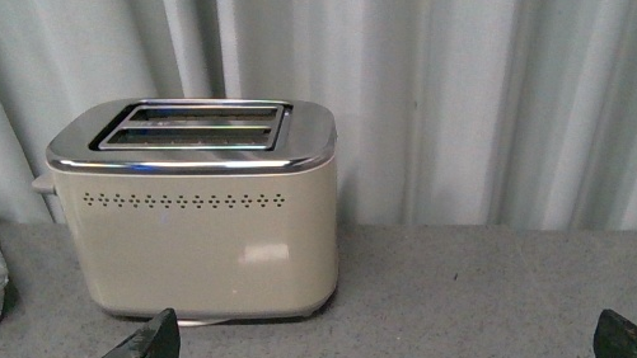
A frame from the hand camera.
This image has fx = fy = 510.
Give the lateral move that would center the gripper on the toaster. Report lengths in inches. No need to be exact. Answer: Left by 5 inches
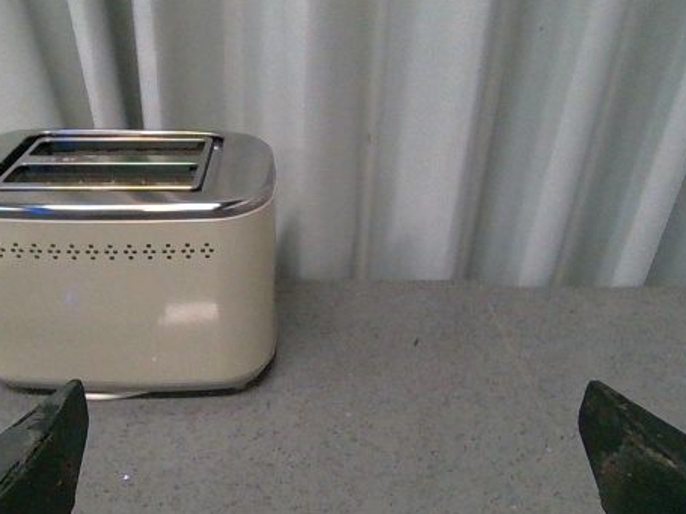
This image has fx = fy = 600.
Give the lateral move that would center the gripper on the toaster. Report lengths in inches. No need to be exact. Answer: Left by 5 inches
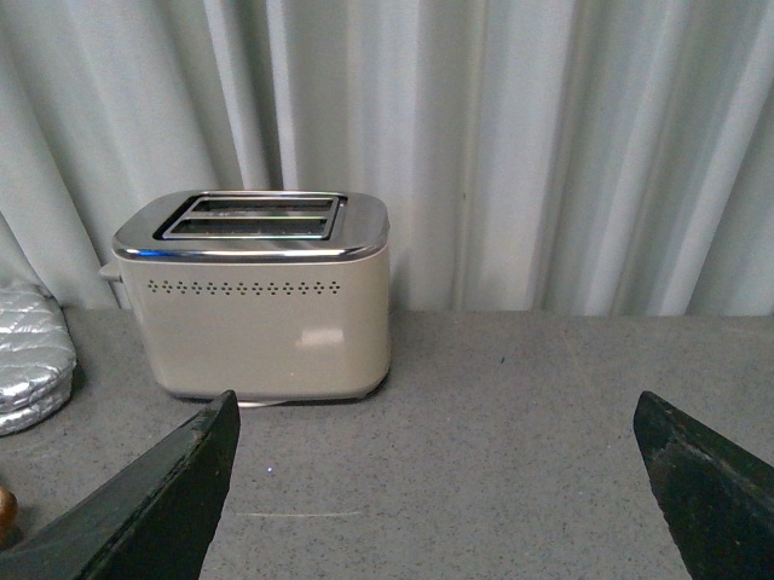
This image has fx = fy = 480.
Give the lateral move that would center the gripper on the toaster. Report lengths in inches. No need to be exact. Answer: Left by 5 inches
